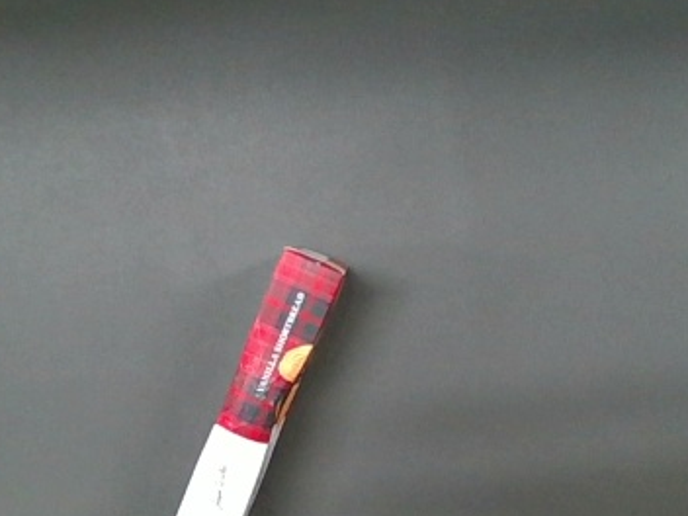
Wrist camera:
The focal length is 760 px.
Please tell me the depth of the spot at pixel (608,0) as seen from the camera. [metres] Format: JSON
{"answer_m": 0.553}
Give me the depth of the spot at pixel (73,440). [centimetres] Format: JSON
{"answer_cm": 55.7}
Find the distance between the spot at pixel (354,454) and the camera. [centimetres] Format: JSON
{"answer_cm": 55.7}
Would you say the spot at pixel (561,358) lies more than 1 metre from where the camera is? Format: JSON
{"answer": false}
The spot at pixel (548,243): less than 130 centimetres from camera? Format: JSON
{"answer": true}
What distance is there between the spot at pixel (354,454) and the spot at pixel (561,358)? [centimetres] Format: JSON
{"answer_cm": 16.9}
